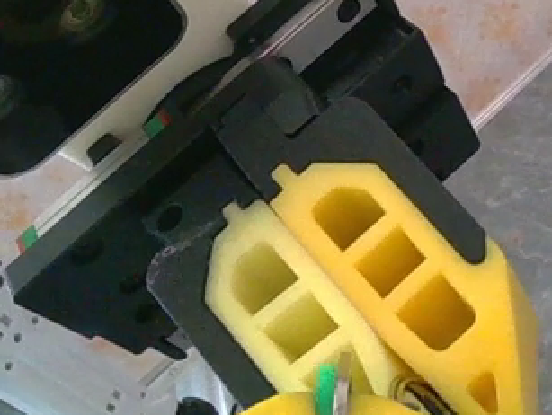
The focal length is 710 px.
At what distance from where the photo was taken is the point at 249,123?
13.3 centimetres

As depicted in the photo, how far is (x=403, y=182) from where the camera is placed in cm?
12.1

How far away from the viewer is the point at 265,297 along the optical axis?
127 millimetres

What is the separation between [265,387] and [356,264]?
0.025 m

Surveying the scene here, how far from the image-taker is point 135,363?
94.6 centimetres

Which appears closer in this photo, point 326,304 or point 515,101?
point 326,304

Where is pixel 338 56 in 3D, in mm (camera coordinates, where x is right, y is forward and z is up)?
(14, 154, 34)

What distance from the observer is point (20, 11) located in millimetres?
96

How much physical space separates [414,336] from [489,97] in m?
0.809

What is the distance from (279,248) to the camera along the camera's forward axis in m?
0.123

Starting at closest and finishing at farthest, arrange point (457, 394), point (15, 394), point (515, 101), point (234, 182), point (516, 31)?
1. point (457, 394)
2. point (234, 182)
3. point (15, 394)
4. point (515, 101)
5. point (516, 31)

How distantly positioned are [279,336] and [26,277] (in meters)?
0.052

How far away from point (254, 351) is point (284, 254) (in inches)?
0.67

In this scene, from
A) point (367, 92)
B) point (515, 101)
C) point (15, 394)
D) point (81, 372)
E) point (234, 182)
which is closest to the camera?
point (234, 182)

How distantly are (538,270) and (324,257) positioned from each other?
0.519 metres

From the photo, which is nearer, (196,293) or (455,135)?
(196,293)

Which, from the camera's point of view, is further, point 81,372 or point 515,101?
point 515,101

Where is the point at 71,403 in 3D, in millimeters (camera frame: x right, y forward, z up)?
(-150, 543, -144)

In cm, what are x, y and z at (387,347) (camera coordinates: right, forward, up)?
(1.8, 11.5, -2.3)

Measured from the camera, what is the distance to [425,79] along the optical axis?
0.161 m

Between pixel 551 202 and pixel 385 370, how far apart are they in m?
0.568

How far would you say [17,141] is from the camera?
115 millimetres

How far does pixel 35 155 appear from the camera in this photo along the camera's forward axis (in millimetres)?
121
